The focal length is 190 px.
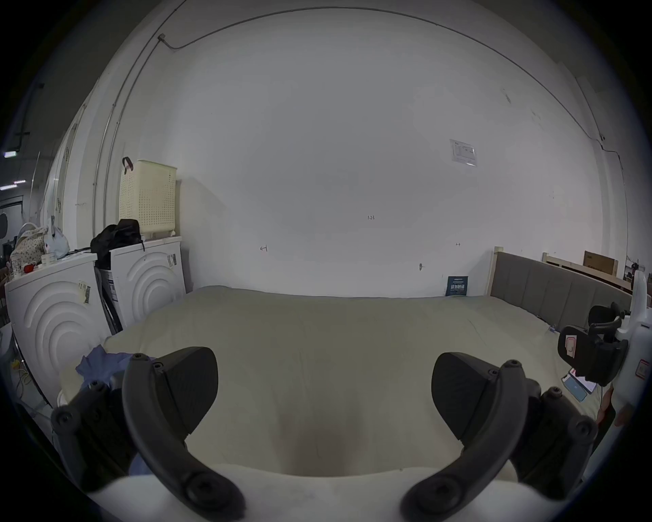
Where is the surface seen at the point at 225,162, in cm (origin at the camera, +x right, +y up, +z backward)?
(-65.5, 64.3, -103.9)

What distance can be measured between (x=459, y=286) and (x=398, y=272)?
1.590 feet

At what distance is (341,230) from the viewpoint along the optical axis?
3.575 feet

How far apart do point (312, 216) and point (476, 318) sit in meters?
1.03

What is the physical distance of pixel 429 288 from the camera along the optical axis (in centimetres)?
112.7

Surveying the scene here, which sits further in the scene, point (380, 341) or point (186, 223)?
point (186, 223)

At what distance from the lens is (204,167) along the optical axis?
105.0cm

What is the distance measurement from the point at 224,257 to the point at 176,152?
0.95 metres

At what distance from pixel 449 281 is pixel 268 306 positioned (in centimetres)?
112.5

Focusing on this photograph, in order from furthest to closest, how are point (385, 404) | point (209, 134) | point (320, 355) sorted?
point (209, 134)
point (320, 355)
point (385, 404)

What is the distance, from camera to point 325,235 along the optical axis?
3.606 ft

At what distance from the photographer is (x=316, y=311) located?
88.9cm

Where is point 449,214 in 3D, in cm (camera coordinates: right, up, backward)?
(77.3, 29.9, -103.6)

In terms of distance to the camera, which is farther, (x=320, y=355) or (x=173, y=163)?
(x=173, y=163)

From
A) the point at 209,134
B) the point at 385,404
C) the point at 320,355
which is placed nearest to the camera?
the point at 385,404

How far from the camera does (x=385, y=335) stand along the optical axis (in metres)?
0.68

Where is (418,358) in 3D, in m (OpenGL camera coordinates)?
(0.292, -0.310, -0.521)

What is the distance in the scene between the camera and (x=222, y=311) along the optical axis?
0.81m

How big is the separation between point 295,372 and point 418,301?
2.651 ft

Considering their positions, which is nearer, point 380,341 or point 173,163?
point 380,341

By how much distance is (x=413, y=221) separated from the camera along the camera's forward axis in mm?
1059

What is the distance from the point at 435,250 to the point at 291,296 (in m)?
0.93

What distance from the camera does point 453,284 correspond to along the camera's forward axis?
1109mm
